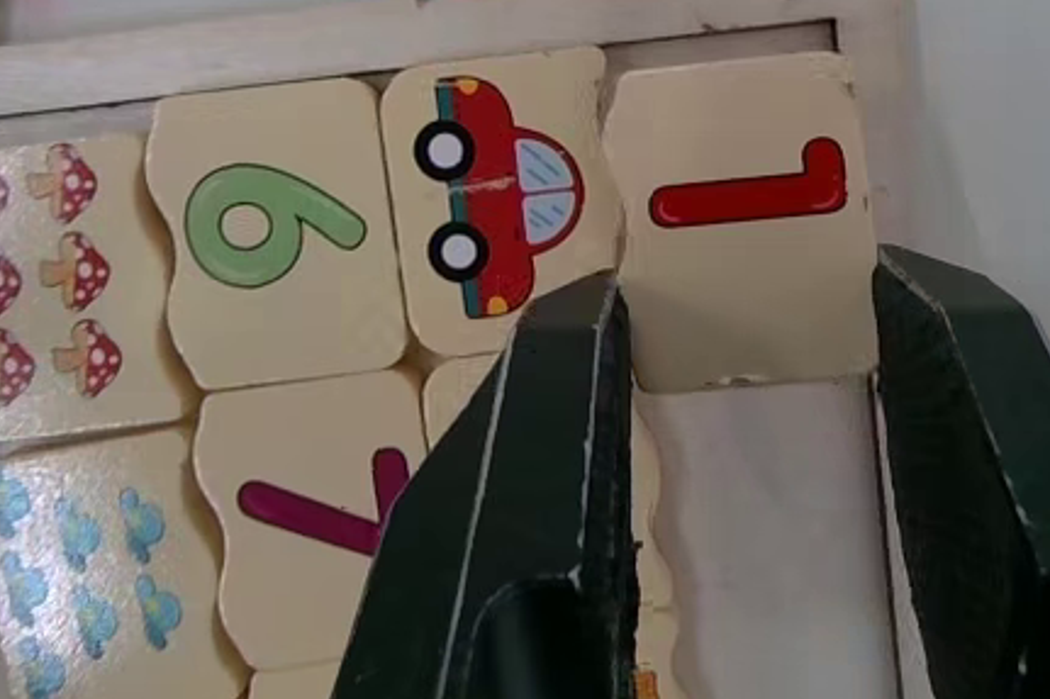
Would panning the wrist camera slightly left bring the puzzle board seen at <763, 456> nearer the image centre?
no
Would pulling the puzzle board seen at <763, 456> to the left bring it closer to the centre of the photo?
yes
